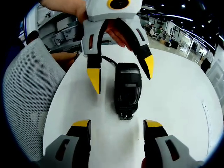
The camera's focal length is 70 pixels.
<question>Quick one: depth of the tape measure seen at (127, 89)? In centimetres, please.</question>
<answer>11.2 centimetres</answer>
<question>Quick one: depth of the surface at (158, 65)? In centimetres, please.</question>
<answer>28.0 centimetres</answer>
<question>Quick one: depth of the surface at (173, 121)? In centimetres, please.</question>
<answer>12.9 centimetres</answer>
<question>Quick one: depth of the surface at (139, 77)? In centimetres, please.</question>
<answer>11.2 centimetres</answer>
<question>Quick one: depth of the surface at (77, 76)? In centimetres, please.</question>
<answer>22.8 centimetres</answer>
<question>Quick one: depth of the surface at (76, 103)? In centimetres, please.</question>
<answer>16.6 centimetres</answer>
